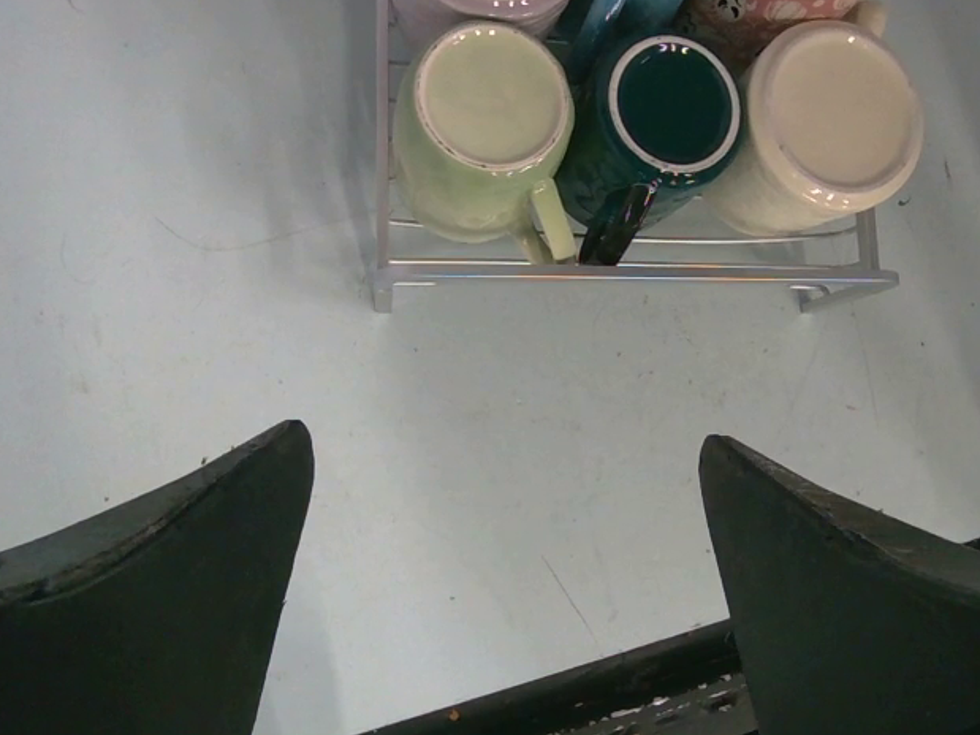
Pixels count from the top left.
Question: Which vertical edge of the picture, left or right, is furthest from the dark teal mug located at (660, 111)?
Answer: left

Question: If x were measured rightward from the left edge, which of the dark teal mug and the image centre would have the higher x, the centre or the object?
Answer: the object

